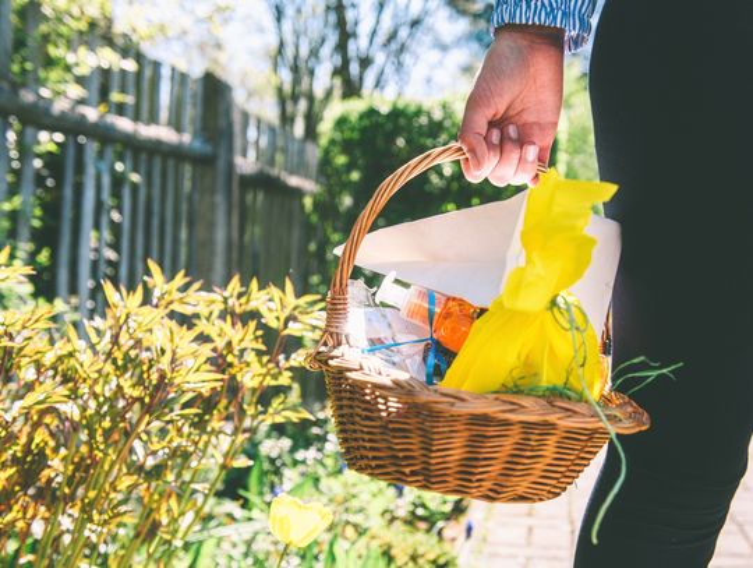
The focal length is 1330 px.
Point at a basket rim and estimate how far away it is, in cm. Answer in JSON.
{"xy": [477, 401], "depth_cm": 130.9}
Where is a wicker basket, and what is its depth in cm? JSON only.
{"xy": [452, 417], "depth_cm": 135.2}
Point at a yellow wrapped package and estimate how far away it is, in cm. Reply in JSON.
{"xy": [541, 304], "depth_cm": 133.5}
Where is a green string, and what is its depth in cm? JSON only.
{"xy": [604, 422], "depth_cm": 127.5}
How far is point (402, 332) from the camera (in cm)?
162.6
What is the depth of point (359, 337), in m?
1.567
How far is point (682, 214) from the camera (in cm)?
146.4
